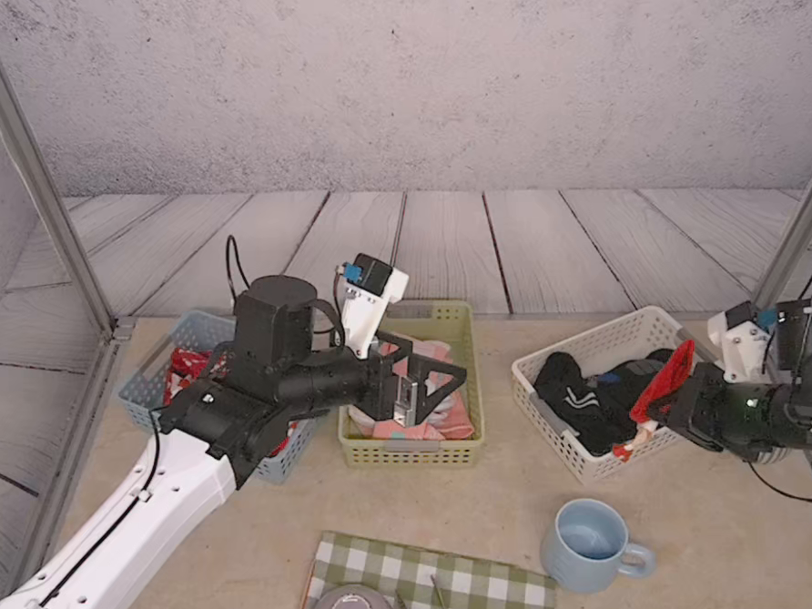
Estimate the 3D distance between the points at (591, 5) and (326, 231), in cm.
50.6
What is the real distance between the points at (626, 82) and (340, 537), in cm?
74.2
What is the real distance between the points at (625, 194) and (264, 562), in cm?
78.2
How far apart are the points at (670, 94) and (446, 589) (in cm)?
74.6
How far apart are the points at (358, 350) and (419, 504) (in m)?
0.421
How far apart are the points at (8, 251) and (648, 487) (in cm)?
98.8
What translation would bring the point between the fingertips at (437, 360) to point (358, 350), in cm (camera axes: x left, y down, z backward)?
7.8, -0.8, 7.5
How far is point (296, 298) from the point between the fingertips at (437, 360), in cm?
20.0
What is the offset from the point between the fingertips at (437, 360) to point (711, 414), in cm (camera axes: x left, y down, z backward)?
-24.9, 5.2, 7.7
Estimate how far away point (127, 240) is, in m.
1.146
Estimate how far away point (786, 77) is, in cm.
94.1
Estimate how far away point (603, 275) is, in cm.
121.1
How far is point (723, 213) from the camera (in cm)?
111.2
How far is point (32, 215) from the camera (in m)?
1.051
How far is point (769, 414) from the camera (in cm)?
59.7
